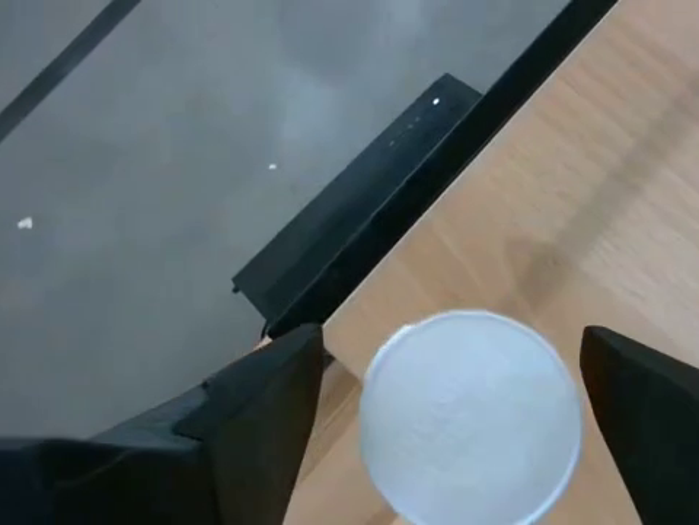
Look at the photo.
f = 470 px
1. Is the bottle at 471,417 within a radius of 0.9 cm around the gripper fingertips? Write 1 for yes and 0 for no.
0
